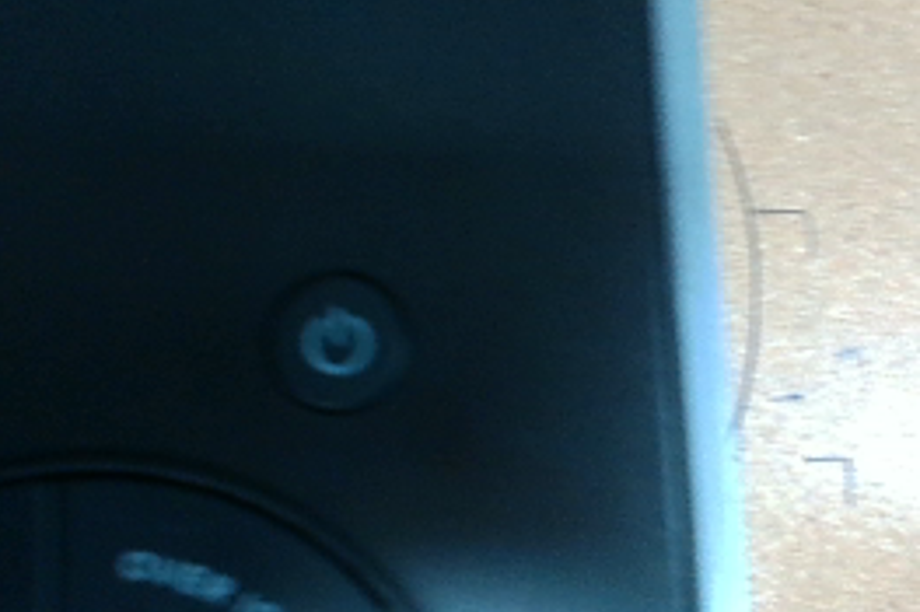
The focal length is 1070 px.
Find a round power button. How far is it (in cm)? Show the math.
Location: (337, 347)
Opposite edges: (274, 344), (407, 344)
Size in pixels = 407 - 274 = 133 px
Actual size: about 1.2 cm
Depth = focal length * actual size / size in pixels = 1070 * 1.2 / 133 = 9.7 cm
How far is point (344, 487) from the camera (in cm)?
9.1
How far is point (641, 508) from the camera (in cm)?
9.5
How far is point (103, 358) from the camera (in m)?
0.090
